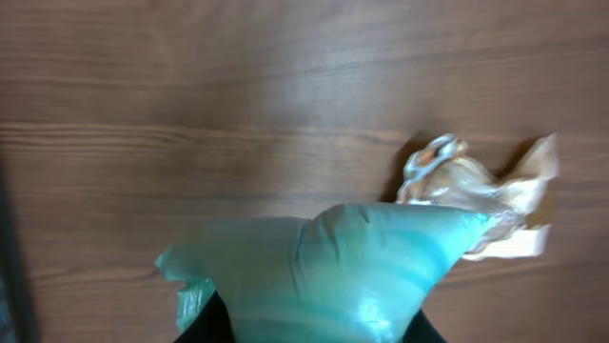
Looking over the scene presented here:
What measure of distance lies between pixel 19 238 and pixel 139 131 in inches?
7.13

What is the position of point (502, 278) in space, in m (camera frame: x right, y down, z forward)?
(0.255, 0.137, 0.397)

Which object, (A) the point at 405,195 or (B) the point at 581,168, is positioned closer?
(A) the point at 405,195

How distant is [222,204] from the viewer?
1.120 feet

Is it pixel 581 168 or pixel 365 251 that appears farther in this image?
pixel 581 168

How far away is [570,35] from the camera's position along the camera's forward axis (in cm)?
32.8

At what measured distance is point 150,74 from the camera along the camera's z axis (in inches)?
11.96

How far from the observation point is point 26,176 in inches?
12.51

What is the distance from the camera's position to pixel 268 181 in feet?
1.11

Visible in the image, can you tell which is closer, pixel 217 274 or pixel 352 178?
pixel 217 274

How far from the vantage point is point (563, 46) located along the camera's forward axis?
33.0 cm

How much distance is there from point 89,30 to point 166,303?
0.30m

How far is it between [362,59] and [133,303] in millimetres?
379

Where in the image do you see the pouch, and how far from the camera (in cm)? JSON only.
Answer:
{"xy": [324, 276], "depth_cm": 7.1}

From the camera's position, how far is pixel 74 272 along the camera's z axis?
34.7 centimetres

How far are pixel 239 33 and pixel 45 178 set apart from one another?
0.25m

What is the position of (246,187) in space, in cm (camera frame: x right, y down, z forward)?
(-6.5, 1.6, 33.9)

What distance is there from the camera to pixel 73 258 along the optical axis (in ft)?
1.12
